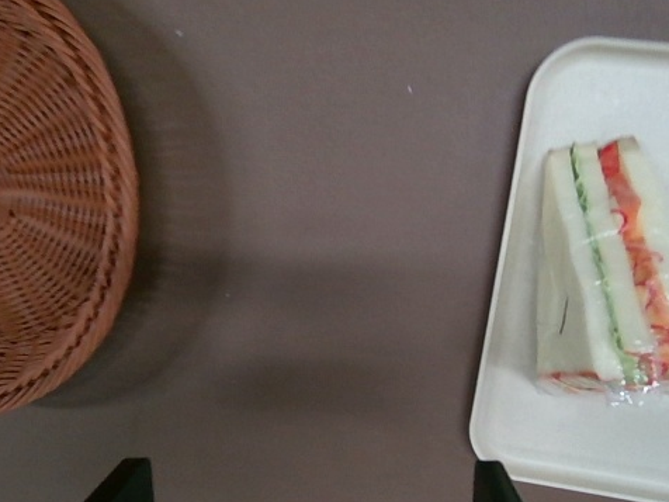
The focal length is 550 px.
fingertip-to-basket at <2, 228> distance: 318 millimetres.
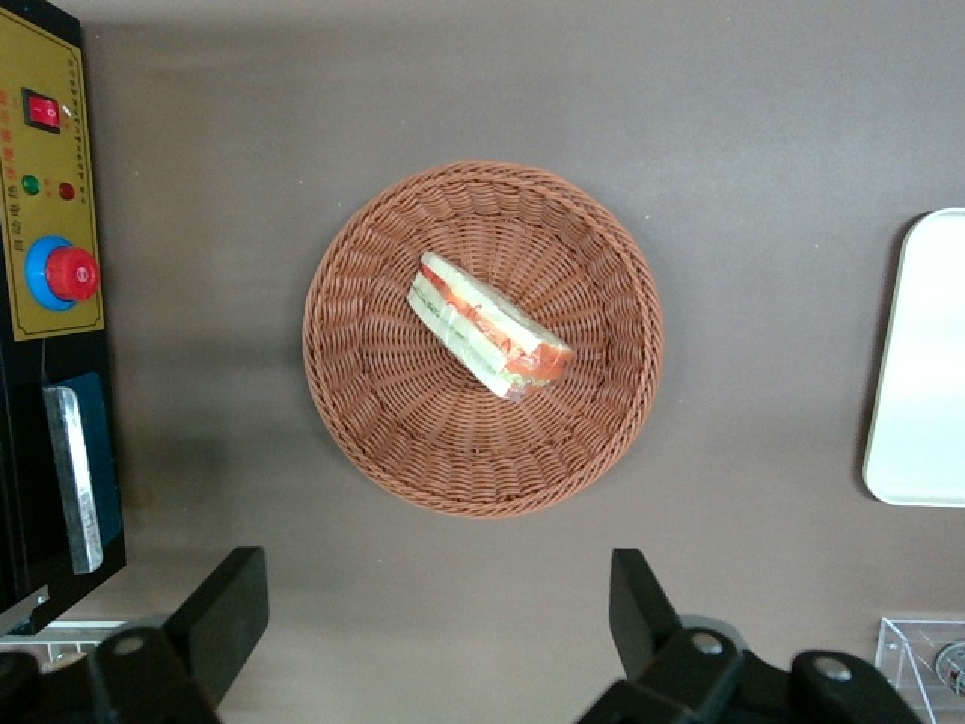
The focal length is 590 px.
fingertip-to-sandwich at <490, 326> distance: 269 millimetres.
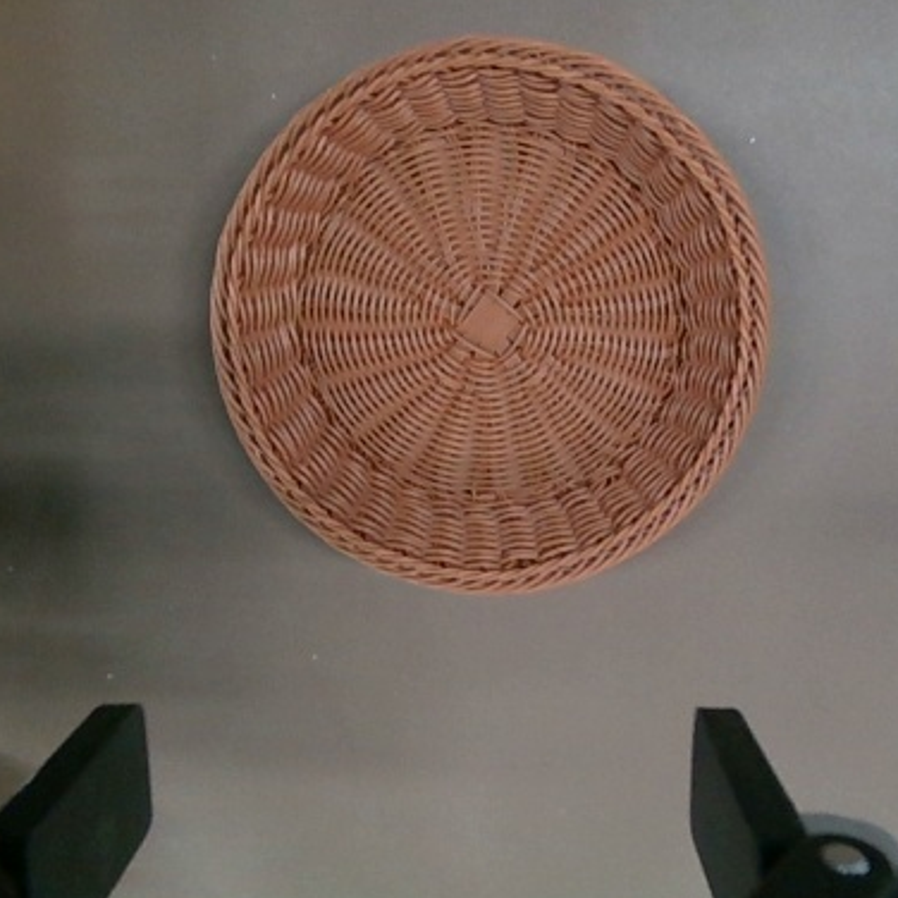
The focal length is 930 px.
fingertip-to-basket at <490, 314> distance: 378 millimetres.
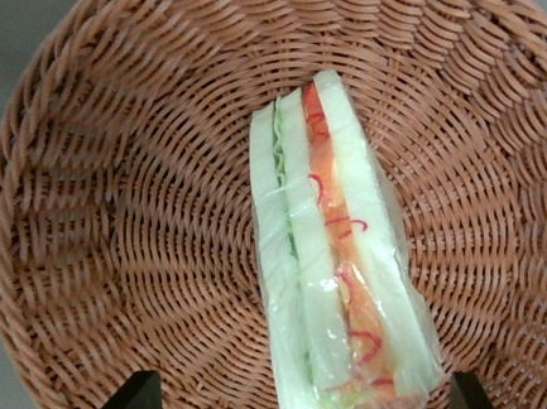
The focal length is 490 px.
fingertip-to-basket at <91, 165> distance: 161 millimetres.
